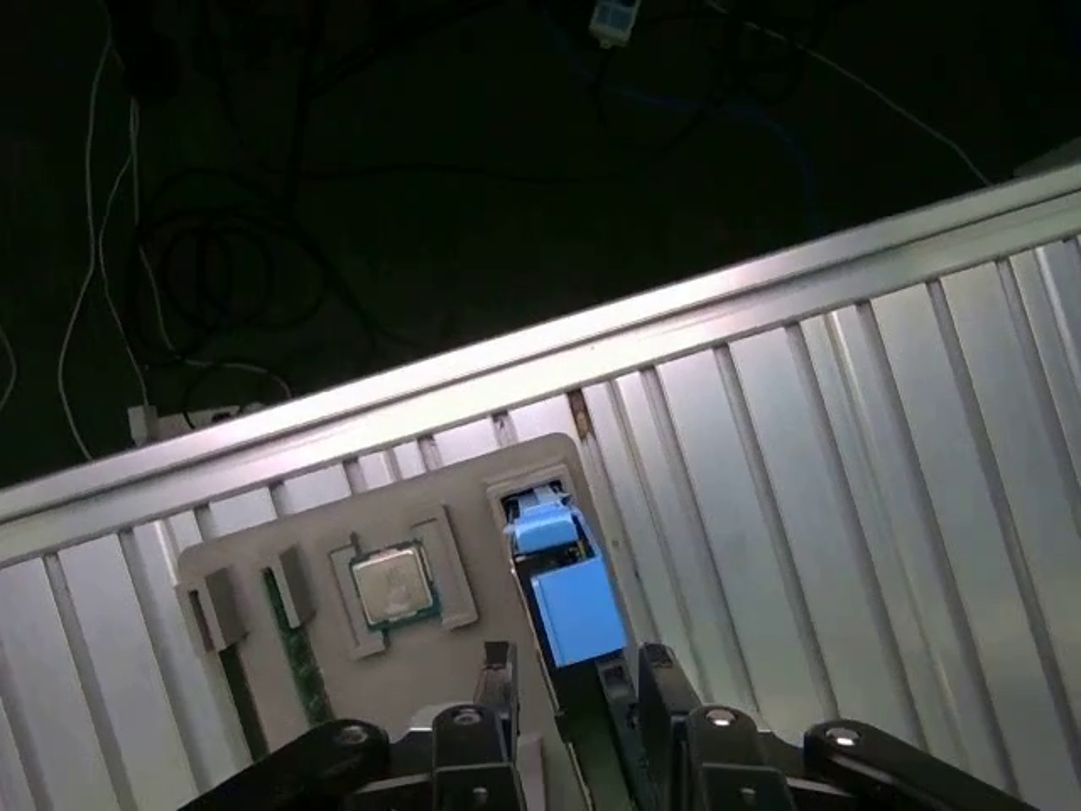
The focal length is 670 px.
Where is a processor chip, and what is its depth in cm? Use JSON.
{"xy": [392, 575], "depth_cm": 31.9}
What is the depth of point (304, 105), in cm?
116.4
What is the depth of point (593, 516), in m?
0.335
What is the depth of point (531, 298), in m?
1.172
